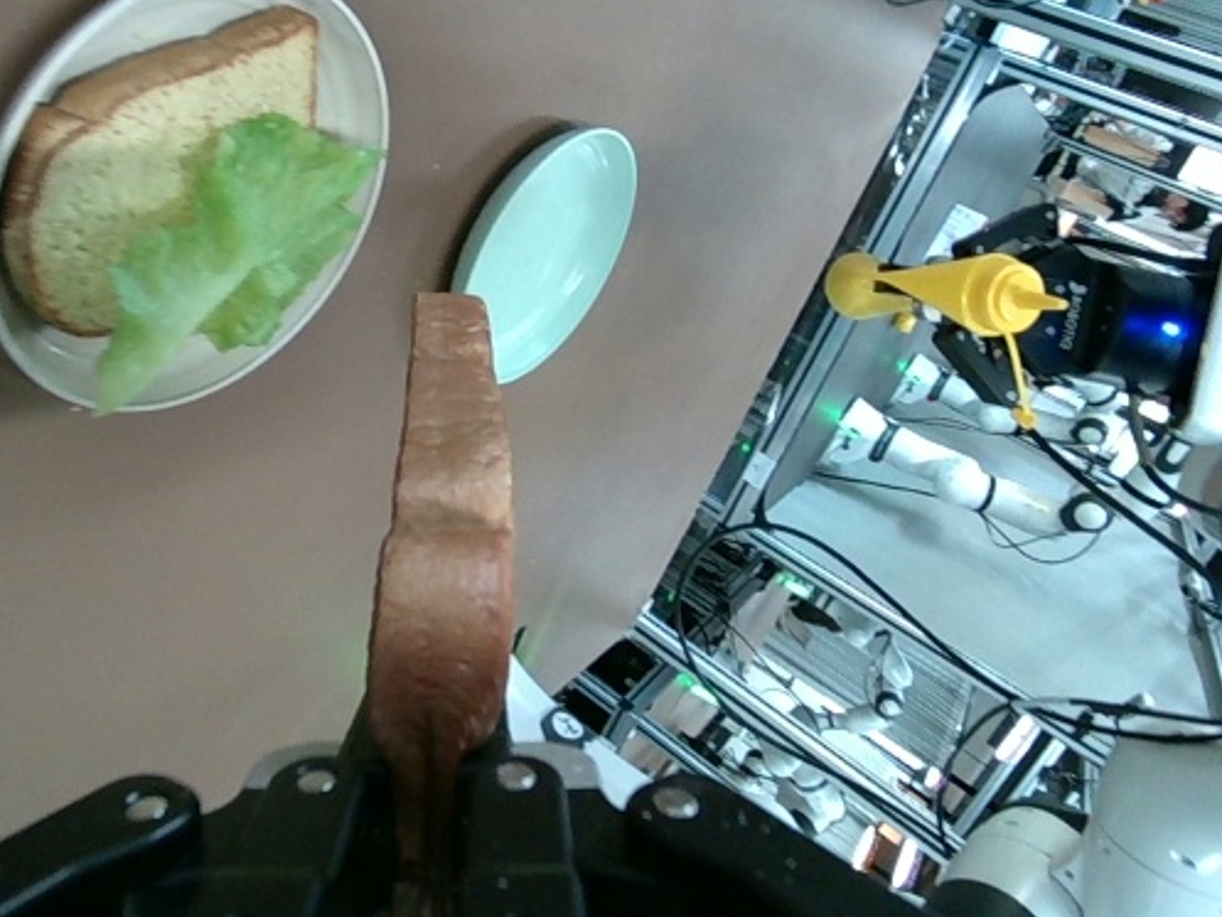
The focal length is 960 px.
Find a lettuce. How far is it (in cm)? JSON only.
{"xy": [224, 271], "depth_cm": 37.4}
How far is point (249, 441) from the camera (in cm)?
53.2
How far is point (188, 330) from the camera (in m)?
0.360
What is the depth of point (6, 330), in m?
0.339
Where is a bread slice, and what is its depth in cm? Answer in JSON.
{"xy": [104, 158], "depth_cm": 33.6}
